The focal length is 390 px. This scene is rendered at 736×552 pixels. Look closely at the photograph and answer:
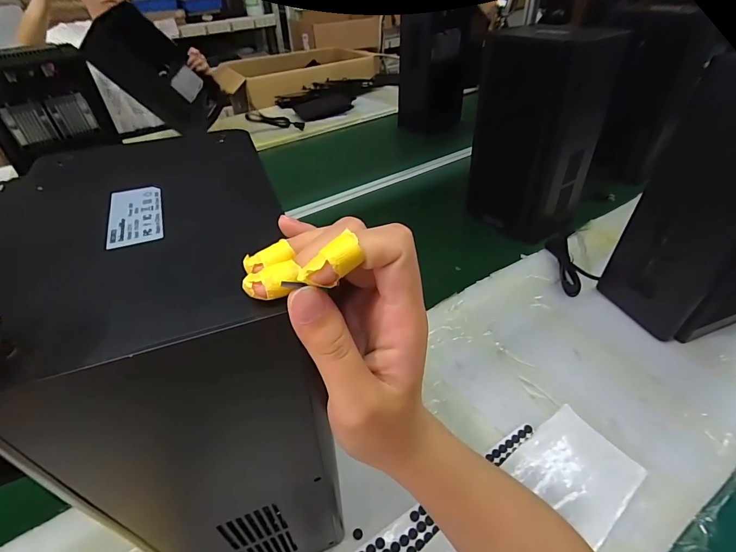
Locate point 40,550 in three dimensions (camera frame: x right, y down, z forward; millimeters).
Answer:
(-327, 274, 385)

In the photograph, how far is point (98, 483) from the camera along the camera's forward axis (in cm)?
34.9

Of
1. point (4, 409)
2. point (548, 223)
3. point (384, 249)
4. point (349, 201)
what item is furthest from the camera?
point (349, 201)

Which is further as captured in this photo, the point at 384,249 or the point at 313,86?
the point at 313,86

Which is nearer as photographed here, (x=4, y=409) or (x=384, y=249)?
(x=384, y=249)

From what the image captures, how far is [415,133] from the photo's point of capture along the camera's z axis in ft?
4.265

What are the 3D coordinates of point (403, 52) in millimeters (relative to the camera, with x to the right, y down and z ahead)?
(111, -694, 1201)

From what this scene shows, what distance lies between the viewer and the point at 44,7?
3.464ft

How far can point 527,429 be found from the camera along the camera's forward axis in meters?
0.472

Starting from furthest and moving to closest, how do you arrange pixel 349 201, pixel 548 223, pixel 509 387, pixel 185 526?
pixel 349 201, pixel 548 223, pixel 509 387, pixel 185 526

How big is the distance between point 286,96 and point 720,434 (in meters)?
1.606

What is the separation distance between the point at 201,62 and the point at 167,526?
1292mm

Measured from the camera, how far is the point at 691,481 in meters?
0.429

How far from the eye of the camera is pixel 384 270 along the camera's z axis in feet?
0.506

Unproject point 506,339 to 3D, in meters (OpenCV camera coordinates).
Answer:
(0.211, 0.097, 0.589)

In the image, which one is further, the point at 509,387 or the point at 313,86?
the point at 313,86

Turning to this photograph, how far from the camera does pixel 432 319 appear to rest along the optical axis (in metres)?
0.609

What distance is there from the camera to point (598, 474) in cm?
42.7

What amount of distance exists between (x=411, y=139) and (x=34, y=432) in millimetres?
1241

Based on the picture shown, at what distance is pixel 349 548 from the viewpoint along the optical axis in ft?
1.265

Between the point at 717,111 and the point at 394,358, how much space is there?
0.747 metres

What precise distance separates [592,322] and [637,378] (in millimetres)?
102

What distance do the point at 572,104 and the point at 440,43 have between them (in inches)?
26.54
